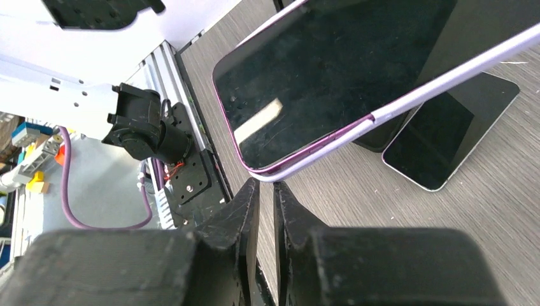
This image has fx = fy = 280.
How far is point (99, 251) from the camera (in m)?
0.032
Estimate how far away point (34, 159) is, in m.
0.678
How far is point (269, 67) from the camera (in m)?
0.124
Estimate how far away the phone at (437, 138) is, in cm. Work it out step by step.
True size: about 14.6 cm
Opposite edges: (406, 177), (490, 74)
Size in pixels = sqrt((490 - 406)^2 + (177 - 74)^2) = 133 px
Distance = focal length * true size / size in pixels = 280 * 14.6 / 133 = 30.7 cm
